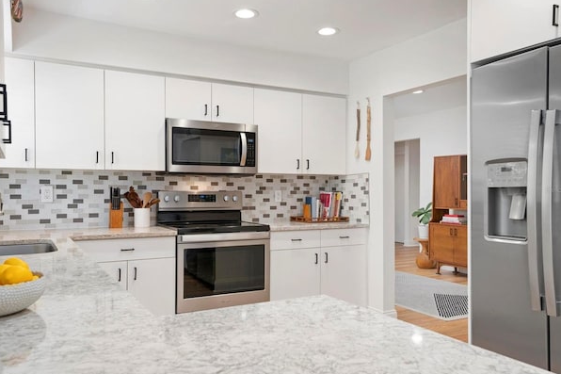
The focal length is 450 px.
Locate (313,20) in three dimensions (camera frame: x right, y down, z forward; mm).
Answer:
(242, -1206, 3252)

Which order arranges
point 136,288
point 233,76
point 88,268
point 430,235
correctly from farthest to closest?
1. point 430,235
2. point 233,76
3. point 136,288
4. point 88,268

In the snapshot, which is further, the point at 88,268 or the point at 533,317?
the point at 533,317

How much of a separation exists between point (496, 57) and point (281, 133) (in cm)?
202

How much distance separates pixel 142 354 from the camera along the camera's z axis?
2.53 ft

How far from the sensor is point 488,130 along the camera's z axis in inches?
91.5

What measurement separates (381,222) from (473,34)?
1900 mm

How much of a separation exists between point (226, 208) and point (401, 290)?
2.45 m

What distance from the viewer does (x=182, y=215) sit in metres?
3.79

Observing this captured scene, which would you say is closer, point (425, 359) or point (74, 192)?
point (425, 359)

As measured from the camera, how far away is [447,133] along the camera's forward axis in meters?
7.17

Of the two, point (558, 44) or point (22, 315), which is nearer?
point (22, 315)

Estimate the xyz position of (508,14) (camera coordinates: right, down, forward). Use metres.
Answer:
(1.15, -0.87, 2.27)

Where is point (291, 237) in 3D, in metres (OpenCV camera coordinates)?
(0.09, 0.42, 3.73)

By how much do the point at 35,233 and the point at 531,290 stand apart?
9.93ft

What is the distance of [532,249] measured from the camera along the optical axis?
2.08 metres

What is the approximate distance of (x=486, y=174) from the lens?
2333 millimetres

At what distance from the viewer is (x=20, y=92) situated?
3031mm

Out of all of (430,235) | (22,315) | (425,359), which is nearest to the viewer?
(425,359)

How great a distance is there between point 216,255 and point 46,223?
130 cm

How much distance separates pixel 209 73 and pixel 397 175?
6.60m

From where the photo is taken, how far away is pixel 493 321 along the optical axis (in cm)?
231

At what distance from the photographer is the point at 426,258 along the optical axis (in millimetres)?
6723
